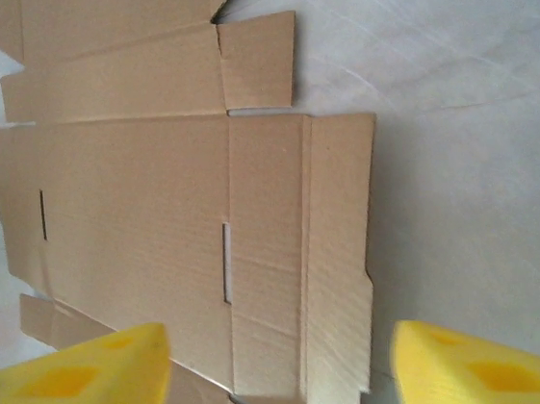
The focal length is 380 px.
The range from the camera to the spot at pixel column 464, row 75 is 113mm.
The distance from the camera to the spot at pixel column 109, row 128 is 229mm.
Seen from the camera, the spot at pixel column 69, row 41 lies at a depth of 243mm.
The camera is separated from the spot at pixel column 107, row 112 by 228mm.
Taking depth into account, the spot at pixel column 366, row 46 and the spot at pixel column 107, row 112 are 164mm apart.
